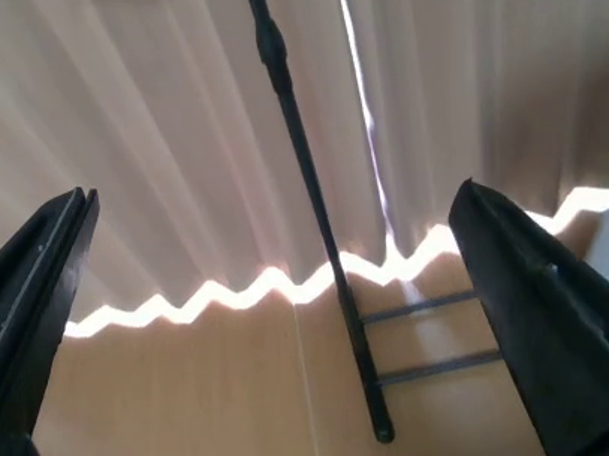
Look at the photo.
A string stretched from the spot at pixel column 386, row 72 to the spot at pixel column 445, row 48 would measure 108 mm.
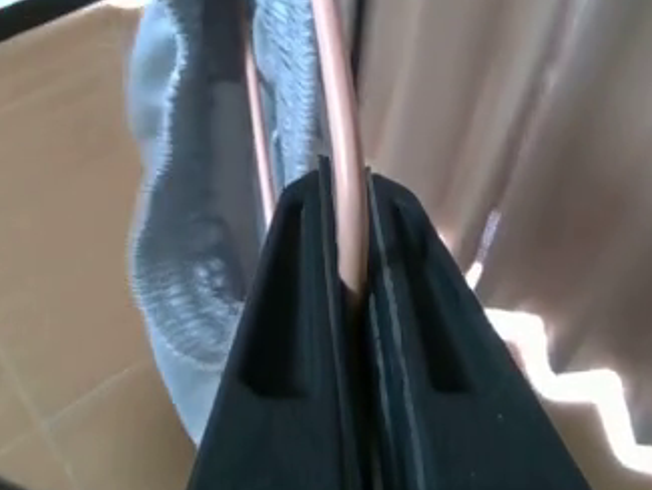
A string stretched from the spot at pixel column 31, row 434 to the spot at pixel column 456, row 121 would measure 887 mm.
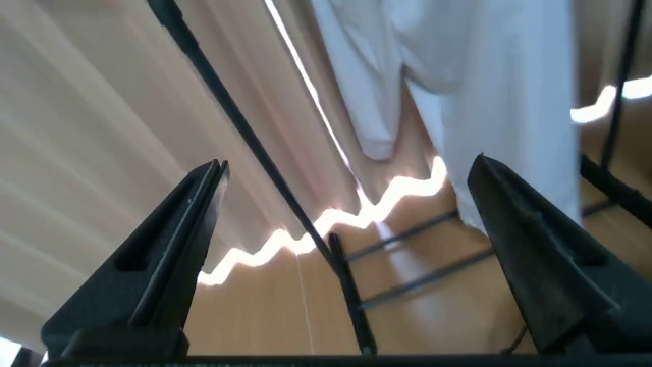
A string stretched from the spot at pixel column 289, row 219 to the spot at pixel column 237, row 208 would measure 174 mm.
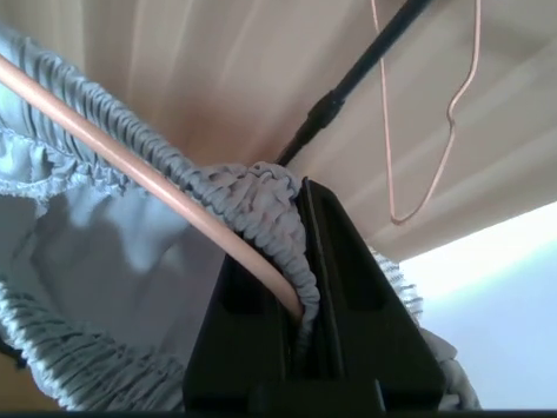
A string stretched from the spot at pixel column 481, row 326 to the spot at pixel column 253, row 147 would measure 790 mm.
